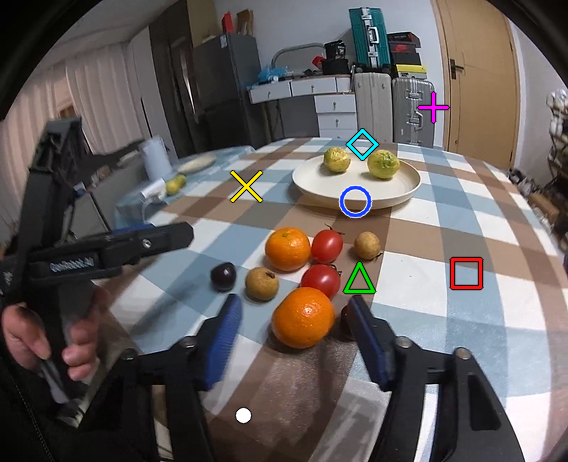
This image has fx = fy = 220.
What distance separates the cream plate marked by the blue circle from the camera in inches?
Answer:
Close to 9.3 in.
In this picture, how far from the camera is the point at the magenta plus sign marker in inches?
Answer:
Depth: 45.7 in.
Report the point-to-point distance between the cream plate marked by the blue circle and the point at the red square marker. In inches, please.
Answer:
That's roughly 5.7 in.
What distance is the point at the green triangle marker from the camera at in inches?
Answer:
I'd estimate 7.3 in.
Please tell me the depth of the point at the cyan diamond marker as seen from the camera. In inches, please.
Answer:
Looks like 20.5 in.
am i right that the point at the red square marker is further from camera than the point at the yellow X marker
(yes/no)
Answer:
no
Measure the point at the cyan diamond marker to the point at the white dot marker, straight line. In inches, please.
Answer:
Close to 23.7 in.
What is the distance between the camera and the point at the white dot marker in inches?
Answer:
Depth: 4.2 in.
